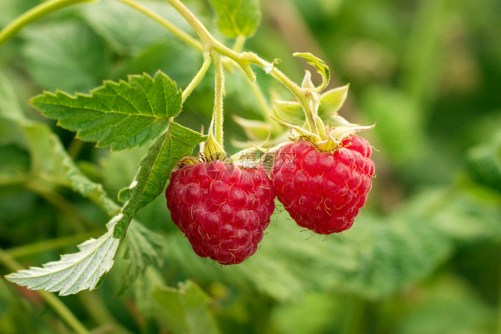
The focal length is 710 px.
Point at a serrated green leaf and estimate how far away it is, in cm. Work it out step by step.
Location: (116, 110)
Edge pixels: (43, 114), (180, 105)
Apparent size = √((180 − 43)² + (114 − 105)²) = 137 px
Actual size ≈ 2.4 cm
Distance = focal length × actual size / apparent size = 710 × 2.4 / 137 = 12.4 cm
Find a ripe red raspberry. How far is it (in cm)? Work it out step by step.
Location: (221, 209)
Edge pixels: (171, 176), (262, 234)
Apparent size = √((262 − 171)² + (234 − 176)²) = 108 px
Actual size ≈ 2.0 cm
Distance = focal length × actual size / apparent size = 710 × 2.0 / 108 = 13.1 cm
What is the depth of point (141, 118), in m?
0.13
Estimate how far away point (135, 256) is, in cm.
14.1
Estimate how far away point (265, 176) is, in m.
0.14
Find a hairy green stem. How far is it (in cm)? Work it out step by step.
Location: (218, 97)
Edge pixels: (217, 53), (222, 146)
Apparent size = √((222 − 217)² + (146 − 53)²) = 93 px
Actual size ≈ 1.8 cm
Distance = focal length × actual size / apparent size = 710 × 1.8 / 93 = 13.7 cm
